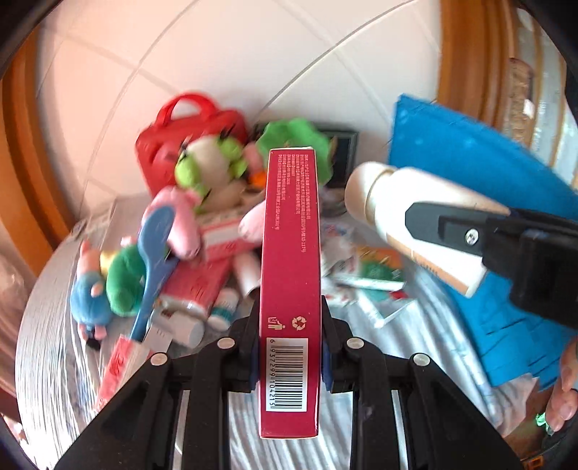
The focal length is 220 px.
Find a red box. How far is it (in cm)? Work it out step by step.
Pixel: (289, 322)
Endpoints: (260, 293), (320, 293)
Size in the image = 320 - 260 = 60 px
True size ≈ 2.4 cm
Distance = focal length × true size / size in the image = 220 × 2.4 / 60 = 8.8 cm
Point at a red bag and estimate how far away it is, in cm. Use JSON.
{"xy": [157, 145], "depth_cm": 43.1}
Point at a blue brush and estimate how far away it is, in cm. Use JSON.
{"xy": [153, 235], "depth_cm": 21.9}
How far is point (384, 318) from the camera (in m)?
0.31
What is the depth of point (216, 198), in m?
0.44
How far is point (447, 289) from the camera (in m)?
0.33
